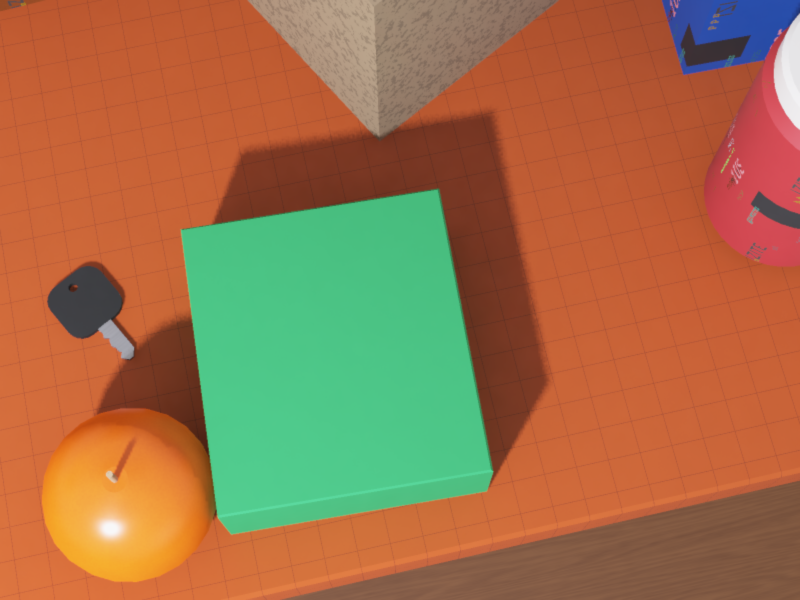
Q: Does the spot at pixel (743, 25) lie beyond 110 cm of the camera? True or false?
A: false
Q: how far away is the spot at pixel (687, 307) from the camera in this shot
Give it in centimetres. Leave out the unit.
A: 60.5
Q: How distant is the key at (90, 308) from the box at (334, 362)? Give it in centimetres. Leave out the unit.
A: 12.1
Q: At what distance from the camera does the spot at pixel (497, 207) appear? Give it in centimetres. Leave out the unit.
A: 62.0
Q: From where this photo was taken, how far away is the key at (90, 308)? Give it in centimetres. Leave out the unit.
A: 60.3
